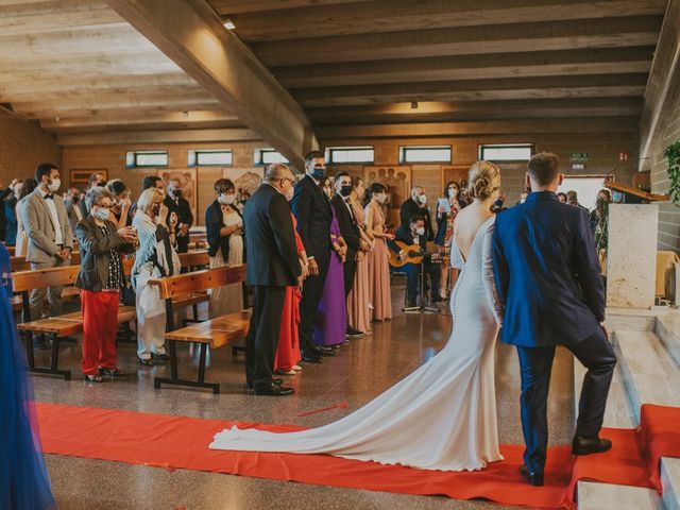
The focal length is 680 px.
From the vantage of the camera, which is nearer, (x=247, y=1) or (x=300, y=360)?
(x=300, y=360)

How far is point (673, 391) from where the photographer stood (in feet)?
12.8

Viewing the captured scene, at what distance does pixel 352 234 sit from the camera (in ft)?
23.2

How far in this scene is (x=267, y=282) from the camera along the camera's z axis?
16.1 ft

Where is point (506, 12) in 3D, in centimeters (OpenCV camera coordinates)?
(218, -318, 895)

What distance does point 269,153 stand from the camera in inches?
625

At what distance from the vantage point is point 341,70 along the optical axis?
1177 centimetres

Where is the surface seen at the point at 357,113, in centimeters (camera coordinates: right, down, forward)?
(35, -286, 1377)

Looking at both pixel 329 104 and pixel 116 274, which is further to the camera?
pixel 329 104

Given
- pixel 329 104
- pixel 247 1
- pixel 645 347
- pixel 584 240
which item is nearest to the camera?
pixel 584 240

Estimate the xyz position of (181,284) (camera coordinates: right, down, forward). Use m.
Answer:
(-1.27, 0.23, 5.44)

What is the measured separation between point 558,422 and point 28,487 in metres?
3.11

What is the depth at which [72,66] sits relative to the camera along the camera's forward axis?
12070 millimetres

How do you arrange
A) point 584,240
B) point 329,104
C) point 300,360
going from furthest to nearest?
1. point 329,104
2. point 300,360
3. point 584,240

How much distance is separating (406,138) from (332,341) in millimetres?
8976

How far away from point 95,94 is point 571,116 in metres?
9.30

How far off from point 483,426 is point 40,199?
17.8ft

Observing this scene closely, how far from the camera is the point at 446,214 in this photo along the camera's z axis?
1001cm

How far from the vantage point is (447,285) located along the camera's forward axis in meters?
10.9

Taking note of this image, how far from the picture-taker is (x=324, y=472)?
3.41 meters

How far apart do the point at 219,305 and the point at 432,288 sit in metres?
3.51

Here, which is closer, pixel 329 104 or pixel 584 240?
pixel 584 240

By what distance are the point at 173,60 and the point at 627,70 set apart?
6925mm
